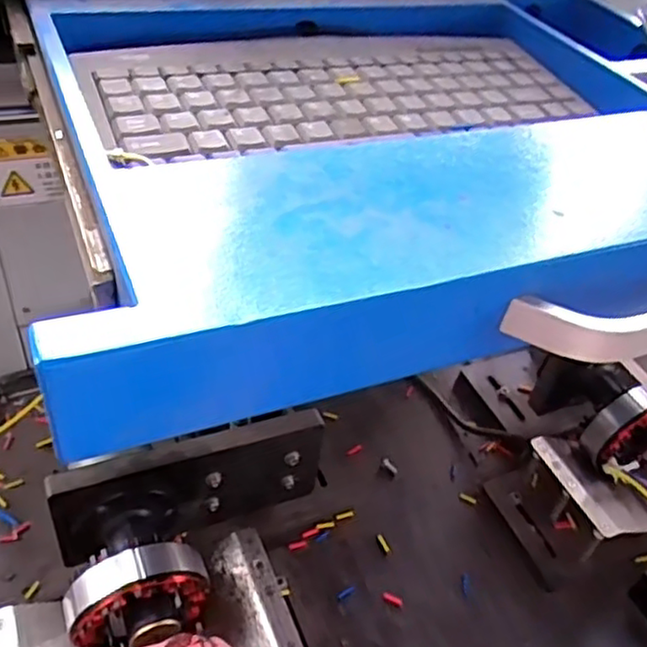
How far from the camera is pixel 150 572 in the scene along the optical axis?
1.359 ft

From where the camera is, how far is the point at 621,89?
410 mm

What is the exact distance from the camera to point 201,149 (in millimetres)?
321

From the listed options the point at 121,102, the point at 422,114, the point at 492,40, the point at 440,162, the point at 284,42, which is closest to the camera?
the point at 440,162

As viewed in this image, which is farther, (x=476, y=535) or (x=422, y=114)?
(x=476, y=535)

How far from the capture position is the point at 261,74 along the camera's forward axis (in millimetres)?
380

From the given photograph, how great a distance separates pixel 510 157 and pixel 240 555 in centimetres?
32.5

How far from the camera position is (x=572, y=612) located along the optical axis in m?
0.527

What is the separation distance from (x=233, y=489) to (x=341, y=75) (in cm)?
29.3

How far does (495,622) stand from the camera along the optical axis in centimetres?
52.4

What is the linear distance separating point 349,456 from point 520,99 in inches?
13.85

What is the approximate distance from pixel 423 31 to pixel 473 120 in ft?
0.385

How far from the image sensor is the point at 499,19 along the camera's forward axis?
478mm

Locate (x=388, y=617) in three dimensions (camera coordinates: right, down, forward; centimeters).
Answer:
(5.1, 22.7, 52.1)

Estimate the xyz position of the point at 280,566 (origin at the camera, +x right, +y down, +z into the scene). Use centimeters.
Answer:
(-3.3, 18.9, 52.2)

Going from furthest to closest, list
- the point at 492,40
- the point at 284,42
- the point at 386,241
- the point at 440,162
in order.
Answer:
the point at 492,40, the point at 284,42, the point at 440,162, the point at 386,241

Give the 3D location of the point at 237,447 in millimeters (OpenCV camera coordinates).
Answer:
(-60, 87, 468)

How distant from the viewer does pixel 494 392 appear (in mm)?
683

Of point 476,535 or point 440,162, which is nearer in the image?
point 440,162

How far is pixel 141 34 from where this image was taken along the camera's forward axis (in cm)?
39.1

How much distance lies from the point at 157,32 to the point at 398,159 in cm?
19.3

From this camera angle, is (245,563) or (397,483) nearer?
(245,563)

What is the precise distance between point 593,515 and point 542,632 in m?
0.098
